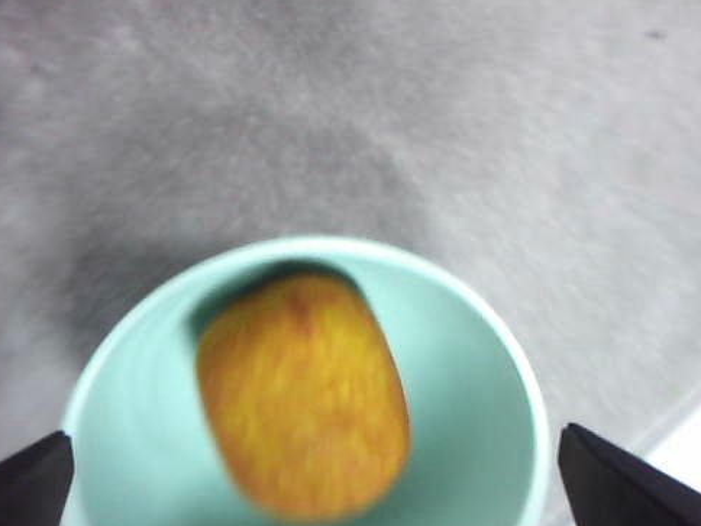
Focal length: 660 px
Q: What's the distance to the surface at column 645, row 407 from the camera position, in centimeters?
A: 23.1 centimeters
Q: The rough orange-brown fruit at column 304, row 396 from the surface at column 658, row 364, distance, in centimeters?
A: 13.1 centimeters
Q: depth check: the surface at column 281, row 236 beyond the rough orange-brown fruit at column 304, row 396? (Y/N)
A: Y
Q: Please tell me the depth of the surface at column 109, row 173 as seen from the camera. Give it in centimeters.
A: 19.3 centimeters
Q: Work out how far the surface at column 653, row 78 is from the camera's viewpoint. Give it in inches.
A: 8.2 inches
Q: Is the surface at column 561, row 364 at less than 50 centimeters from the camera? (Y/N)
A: Y
